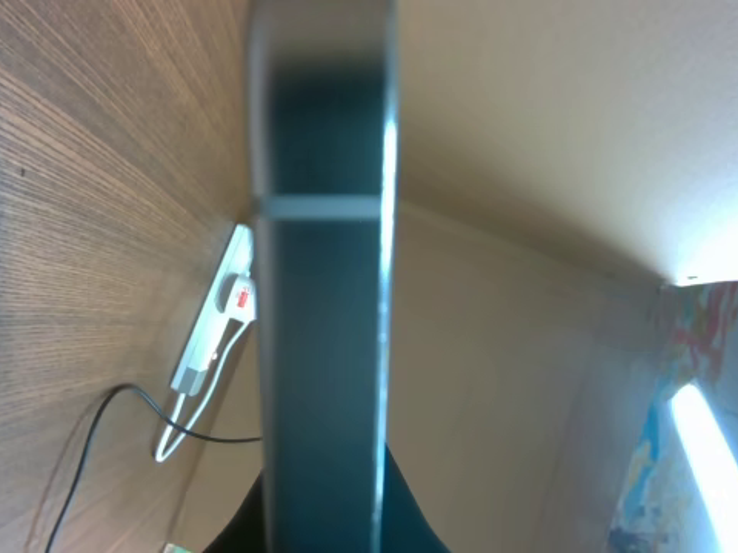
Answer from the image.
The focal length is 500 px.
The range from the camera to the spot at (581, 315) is 99 centimetres.
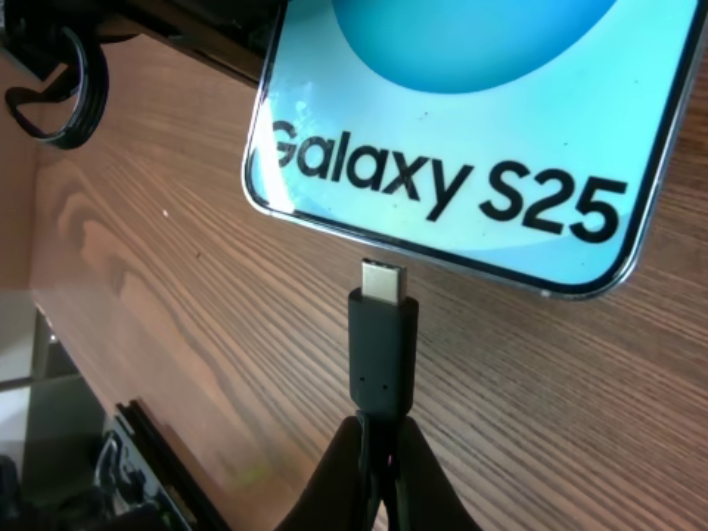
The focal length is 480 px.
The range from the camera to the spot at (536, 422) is 21 centimetres.
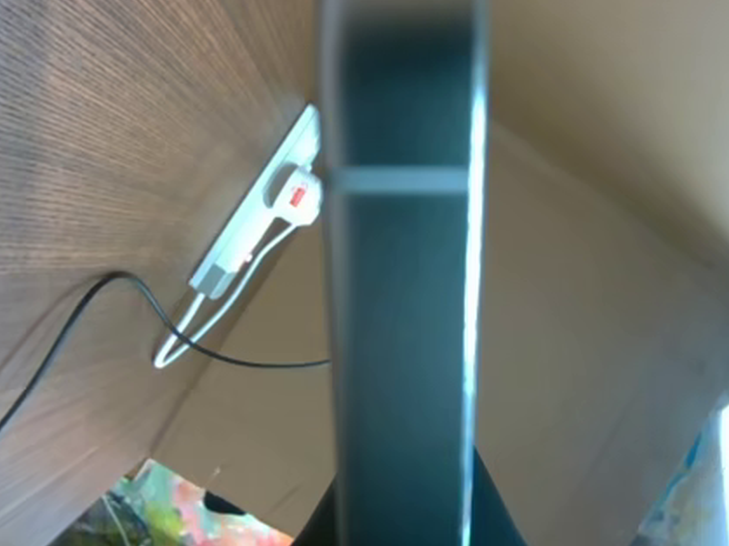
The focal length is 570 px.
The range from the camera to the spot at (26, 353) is 32 centimetres.
